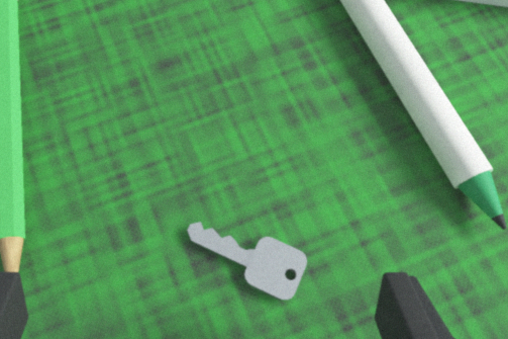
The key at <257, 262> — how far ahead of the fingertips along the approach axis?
roughly 1.4 in
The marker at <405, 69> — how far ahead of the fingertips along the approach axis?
roughly 3.4 in
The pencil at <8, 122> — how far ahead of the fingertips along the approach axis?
roughly 2.9 in
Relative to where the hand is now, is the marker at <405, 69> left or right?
right
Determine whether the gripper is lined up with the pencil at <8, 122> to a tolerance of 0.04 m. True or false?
false
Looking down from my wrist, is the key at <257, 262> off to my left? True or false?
false
